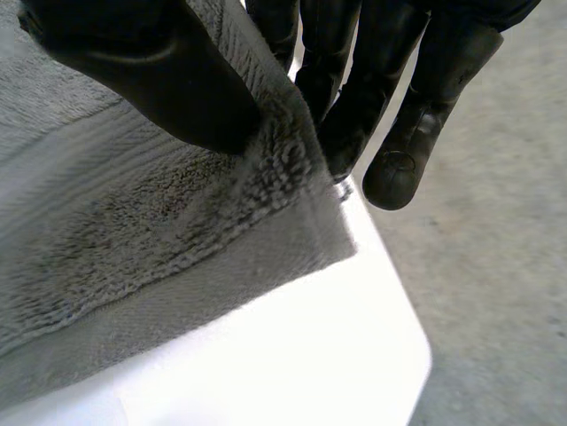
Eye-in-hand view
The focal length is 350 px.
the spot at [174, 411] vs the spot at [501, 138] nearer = spot at [174, 411]
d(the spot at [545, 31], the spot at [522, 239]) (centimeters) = 30.6
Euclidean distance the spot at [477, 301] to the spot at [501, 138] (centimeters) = 28.1
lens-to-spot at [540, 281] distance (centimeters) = 55.1
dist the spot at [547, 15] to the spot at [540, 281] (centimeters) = 39.4
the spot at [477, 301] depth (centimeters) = 61.1
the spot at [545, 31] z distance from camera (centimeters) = 49.1
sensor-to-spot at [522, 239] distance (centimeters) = 55.4
